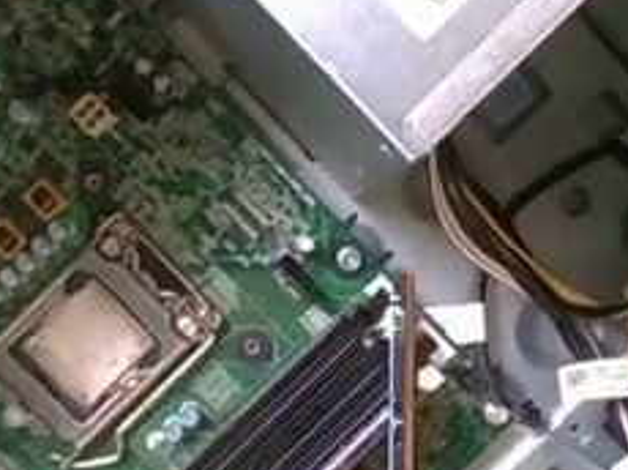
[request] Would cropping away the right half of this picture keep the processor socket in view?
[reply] yes
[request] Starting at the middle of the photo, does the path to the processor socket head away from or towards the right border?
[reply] away from
